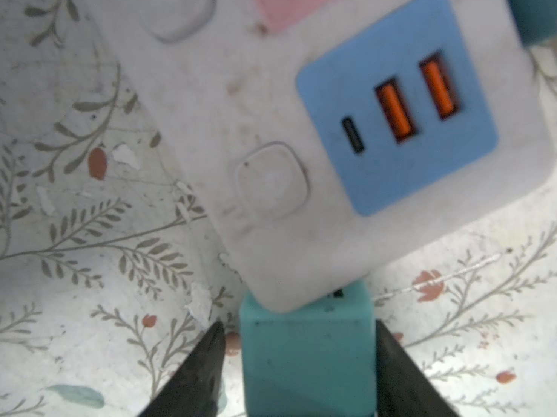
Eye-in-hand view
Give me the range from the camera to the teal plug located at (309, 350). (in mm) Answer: ~70 mm
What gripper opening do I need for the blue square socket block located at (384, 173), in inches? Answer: ~1.4 in
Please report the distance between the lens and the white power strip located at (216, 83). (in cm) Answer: ~5.5 cm
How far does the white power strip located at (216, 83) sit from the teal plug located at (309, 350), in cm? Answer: ~6.8 cm
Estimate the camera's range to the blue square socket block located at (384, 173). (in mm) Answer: ~58 mm
